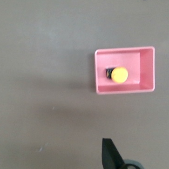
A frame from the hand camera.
What's the along-axis gap between the gripper tips and the yellow button at <119, 74>?
a: 268 mm b: 138 mm
a
What is the current distance between the fingertips and the pink box at <124, 89>?
a: 166 mm b: 354 mm
b
I want to point straight at the yellow button at <119, 74>. In my camera view, up or down?
a: down b: up
b
How far is the yellow button at <119, 74> displaced sideways from the gripper fingers?
a: right by 149 mm b: left by 149 mm
a
